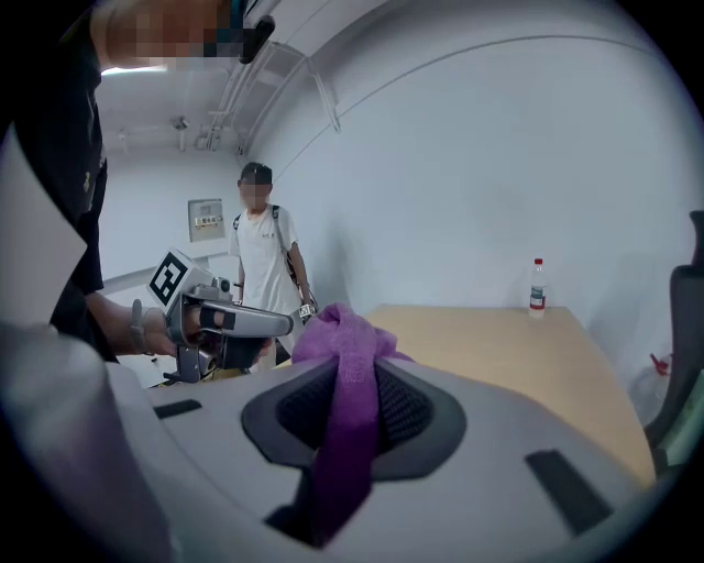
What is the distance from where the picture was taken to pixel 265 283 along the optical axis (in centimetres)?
89.0

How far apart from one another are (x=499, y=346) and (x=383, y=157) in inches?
42.00

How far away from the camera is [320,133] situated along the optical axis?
1093 mm

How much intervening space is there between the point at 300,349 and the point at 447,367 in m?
0.457

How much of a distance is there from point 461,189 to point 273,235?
3.376 ft

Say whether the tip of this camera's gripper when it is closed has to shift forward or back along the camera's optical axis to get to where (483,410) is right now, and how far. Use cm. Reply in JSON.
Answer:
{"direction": "back", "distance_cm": 6.5}

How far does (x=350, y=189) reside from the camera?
1054 millimetres

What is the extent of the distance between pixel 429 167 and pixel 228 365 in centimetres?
101.3

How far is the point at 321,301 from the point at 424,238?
108.1 centimetres

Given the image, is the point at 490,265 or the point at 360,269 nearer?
the point at 490,265

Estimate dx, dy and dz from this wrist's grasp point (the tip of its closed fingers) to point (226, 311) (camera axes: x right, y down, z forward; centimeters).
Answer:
(-13.7, -1.4, 4.9)

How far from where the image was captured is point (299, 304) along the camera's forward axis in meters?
0.995

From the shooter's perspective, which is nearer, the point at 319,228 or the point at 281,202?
the point at 319,228

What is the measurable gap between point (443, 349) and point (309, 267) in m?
1.334

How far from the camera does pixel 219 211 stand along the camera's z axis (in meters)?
1.849

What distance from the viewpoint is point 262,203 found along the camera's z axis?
846 mm

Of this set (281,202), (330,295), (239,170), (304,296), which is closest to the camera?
(304,296)

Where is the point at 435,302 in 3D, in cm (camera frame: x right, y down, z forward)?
(44.0, 14.4, 85.7)

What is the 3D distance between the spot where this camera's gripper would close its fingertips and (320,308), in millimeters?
1526

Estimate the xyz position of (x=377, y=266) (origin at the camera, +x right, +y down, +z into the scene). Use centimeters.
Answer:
(14.6, -6.5, 105.5)

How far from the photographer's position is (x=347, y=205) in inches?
43.50

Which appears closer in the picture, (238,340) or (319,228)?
(238,340)

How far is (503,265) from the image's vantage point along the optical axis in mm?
603

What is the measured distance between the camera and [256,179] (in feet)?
2.424

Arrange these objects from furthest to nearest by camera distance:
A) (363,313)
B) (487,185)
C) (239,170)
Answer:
(239,170)
(363,313)
(487,185)

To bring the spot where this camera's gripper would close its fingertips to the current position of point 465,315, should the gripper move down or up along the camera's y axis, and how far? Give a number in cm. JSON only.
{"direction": "down", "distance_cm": 12.3}

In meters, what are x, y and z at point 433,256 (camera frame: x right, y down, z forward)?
(0.411, -0.105, 0.814)
